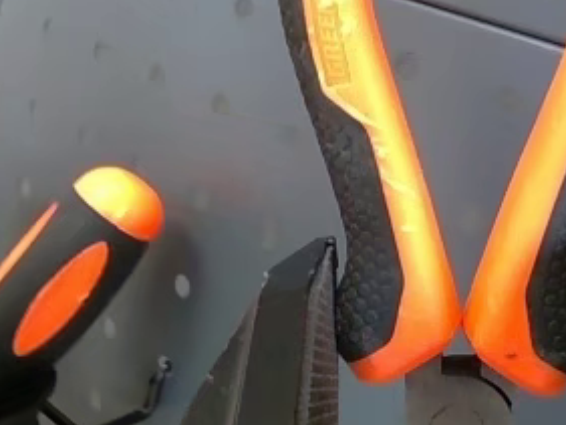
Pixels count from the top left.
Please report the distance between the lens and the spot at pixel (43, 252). That's 21.2 centimetres.
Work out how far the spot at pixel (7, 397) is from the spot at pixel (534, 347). About 15.0 centimetres apart.
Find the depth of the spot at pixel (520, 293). About 10.3 centimetres from the camera.
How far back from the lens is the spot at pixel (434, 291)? 10.4 centimetres, roughly.
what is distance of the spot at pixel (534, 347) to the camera Its depth is about 10.4 centimetres.
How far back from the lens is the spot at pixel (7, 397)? Depth: 21.1 centimetres.
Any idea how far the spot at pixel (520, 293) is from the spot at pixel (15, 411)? Roughly 14.7 centimetres.
